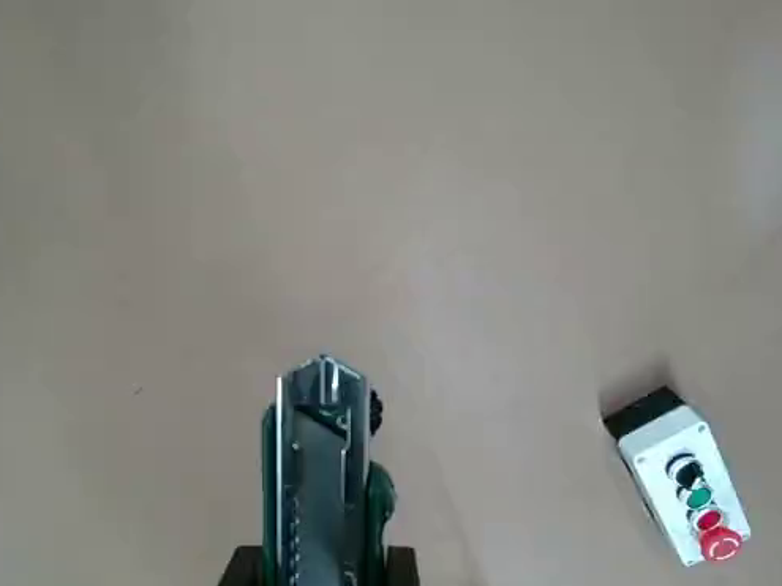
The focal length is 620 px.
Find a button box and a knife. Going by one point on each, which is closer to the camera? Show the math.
Button box: pixel (676, 495), depth: about 56.4 cm
Knife: pixel (315, 529), depth: about 14.3 cm
Depths: 14.3 < 56.4
Answer: knife
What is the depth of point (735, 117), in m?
0.472
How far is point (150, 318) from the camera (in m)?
0.509
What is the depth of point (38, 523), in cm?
59.8
